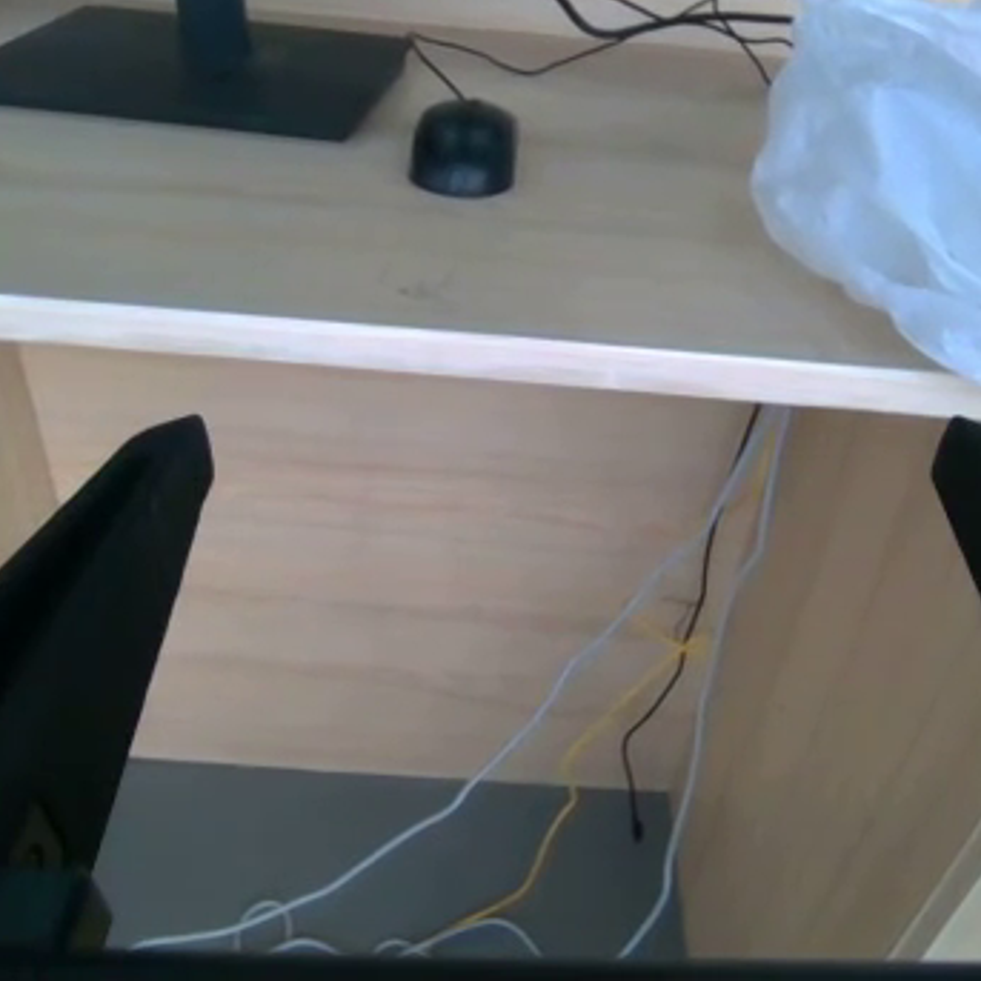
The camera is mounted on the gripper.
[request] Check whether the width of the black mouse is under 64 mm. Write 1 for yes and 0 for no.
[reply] 1
